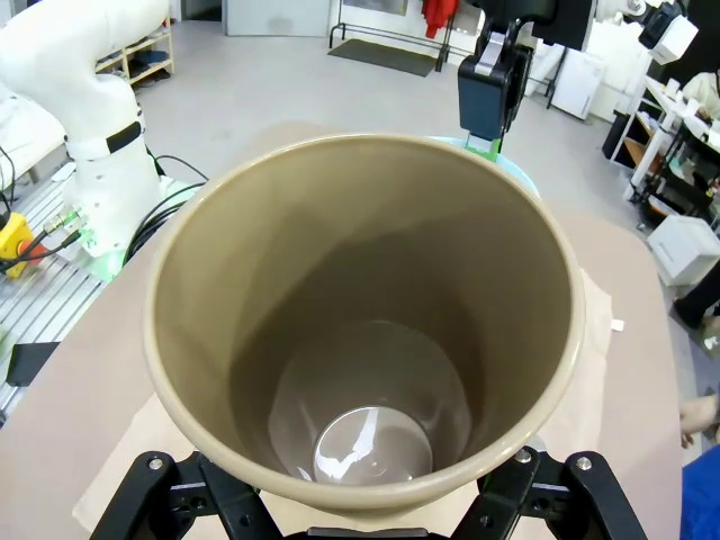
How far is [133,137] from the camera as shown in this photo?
462 mm

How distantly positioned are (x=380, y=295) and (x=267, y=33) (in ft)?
13.81

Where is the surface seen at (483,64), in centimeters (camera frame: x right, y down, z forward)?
(6.4, -11.5, 19.2)

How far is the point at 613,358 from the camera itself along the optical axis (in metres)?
0.36

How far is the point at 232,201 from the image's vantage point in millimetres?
104

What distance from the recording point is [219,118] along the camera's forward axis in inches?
89.31

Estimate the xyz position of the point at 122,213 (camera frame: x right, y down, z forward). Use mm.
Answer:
(-350, -95, 512)

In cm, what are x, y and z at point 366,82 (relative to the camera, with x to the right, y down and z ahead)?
(1.1, -146.9, 282.1)

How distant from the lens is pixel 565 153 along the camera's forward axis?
2.52 m

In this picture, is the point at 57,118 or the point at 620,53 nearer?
the point at 57,118

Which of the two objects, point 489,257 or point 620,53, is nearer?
point 489,257

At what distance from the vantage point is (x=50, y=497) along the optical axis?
0.21 m

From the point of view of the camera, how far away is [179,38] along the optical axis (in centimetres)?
336.7

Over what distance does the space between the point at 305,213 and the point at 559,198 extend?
233.3 cm

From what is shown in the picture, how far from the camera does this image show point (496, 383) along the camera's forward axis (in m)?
0.12

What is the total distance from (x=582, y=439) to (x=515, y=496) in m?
0.28

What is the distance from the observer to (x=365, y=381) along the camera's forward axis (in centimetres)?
16.5

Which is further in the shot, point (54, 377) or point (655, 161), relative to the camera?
point (655, 161)

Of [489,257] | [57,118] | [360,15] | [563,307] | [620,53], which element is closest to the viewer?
[563,307]

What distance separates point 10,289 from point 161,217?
0.30 meters

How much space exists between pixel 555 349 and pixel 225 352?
8.7 centimetres

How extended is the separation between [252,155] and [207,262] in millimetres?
452

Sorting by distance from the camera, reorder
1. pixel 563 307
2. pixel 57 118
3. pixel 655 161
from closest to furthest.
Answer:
pixel 563 307
pixel 57 118
pixel 655 161
